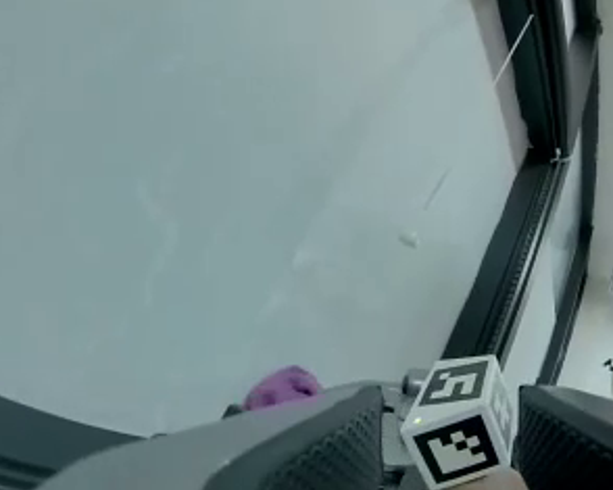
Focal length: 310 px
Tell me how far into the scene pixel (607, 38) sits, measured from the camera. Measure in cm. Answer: 77.7
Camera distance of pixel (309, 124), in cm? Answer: 27.4
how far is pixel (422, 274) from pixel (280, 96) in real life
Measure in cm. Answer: 30.7
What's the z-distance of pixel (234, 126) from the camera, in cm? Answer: 23.9
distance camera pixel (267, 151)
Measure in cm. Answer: 25.9
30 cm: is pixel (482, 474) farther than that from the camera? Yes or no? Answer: no
